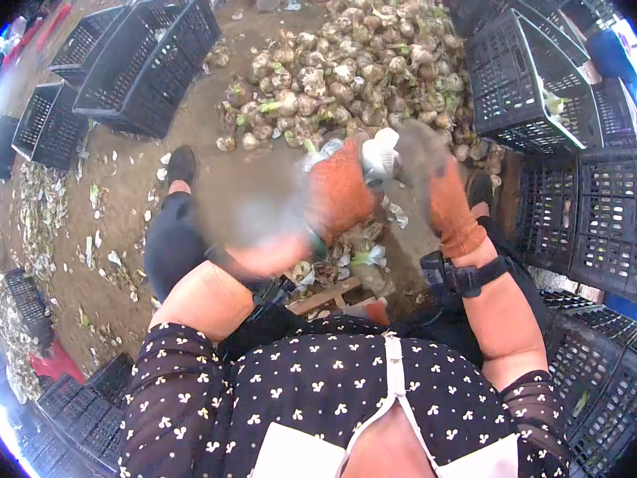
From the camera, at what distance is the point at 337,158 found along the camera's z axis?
10.01 inches

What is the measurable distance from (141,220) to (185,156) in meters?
0.244

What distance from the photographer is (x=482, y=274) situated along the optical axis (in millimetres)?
217

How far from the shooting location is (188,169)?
0.591 meters

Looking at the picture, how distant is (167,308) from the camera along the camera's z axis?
198 millimetres

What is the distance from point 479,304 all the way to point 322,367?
186 millimetres

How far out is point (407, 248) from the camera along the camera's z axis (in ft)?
2.042

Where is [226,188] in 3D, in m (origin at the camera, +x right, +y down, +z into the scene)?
(-0.251, -0.137, 0.624)

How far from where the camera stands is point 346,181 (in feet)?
0.820

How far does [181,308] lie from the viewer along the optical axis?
7.77 inches

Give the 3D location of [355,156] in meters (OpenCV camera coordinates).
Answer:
(0.041, -0.090, 0.256)

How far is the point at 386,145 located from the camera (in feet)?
0.838

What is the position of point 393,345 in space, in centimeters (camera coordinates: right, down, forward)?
(7.3, 10.4, 21.5)

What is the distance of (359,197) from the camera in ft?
0.834

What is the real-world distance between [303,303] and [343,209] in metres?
0.420

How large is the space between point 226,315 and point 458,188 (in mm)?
266

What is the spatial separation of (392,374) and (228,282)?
172mm
